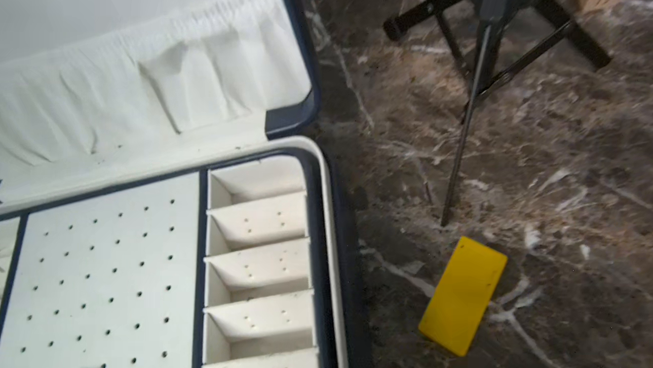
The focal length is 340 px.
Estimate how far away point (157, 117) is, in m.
0.176
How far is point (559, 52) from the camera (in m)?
0.250
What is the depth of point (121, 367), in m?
0.150
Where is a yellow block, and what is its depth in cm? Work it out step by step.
Position in the image: (473, 270)
Edges: (440, 344), (485, 246)
Span in the image = √((485 - 440)² + (344 - 246)²) = 108 px
Physical span ≈ 5.9 cm
Distance = focal length · physical span / span in the image = 340 · 5.9 / 108 = 18.6 cm
